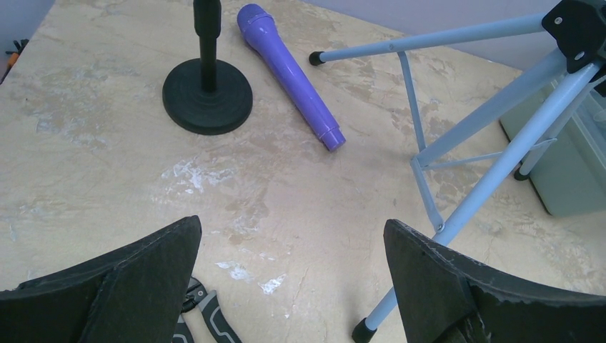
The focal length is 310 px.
Operator: Suppose the gripper picks items starting from the bottom of the frame and working up. Which of the purple microphone at (255, 21) or the handle at (215, 323) does it pick second?
Robot: The purple microphone
Operator: From the camera's view, which way, left or right, would the gripper need to slide to meet the purple microphone at (255, 21)?
Robot: Left
Operator: Relative to the handle at (215, 323), is a rightward gripper move in the camera view a move toward or away from it?
Robot: Away from
